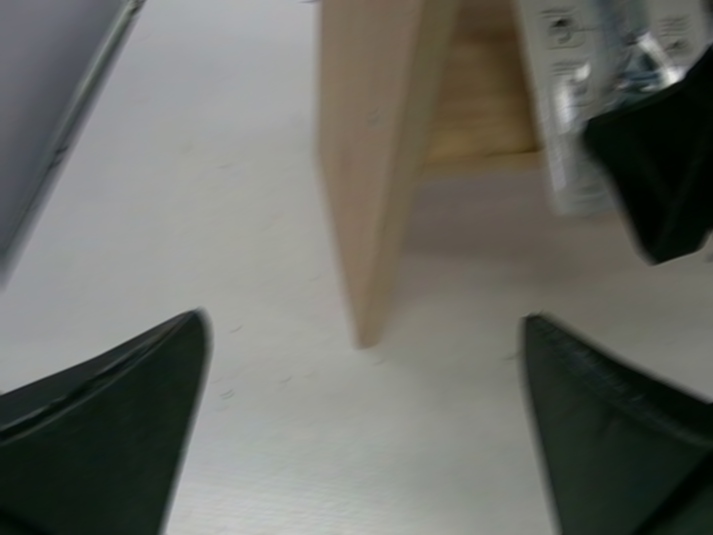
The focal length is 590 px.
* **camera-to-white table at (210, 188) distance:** 522 millimetres
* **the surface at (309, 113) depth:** 577 millimetres
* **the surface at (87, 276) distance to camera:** 470 millimetres
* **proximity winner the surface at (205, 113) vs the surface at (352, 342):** The surface at (352, 342)
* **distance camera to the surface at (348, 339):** 458 millimetres
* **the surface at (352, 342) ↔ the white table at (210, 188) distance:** 190 millimetres
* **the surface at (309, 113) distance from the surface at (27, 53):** 251 millimetres
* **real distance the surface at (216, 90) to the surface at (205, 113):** 32 millimetres
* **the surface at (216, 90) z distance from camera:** 583 millimetres
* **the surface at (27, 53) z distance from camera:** 523 millimetres
